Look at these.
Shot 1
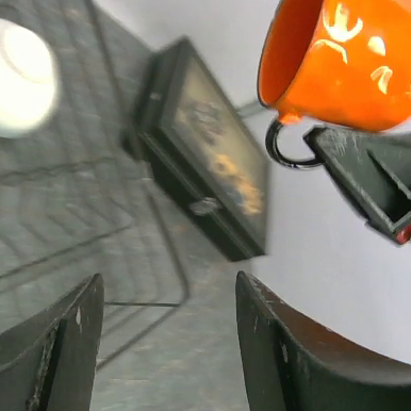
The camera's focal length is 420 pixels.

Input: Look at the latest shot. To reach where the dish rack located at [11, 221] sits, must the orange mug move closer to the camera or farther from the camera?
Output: farther
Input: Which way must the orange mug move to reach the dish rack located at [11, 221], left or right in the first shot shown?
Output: left
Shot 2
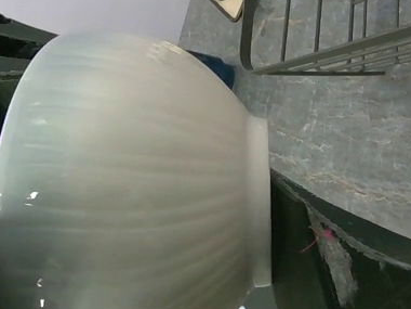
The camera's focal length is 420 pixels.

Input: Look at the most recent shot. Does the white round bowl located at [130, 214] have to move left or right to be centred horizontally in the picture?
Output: right
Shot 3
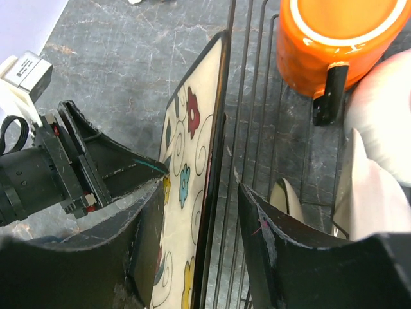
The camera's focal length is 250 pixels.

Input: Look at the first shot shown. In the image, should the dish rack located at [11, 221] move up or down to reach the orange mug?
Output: up
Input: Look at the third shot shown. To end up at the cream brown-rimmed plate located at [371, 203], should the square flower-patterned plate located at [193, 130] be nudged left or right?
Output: right
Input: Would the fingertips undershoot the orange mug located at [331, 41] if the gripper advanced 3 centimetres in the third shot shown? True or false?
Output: true
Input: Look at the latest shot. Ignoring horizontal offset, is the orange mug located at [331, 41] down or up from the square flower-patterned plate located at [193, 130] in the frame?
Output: up
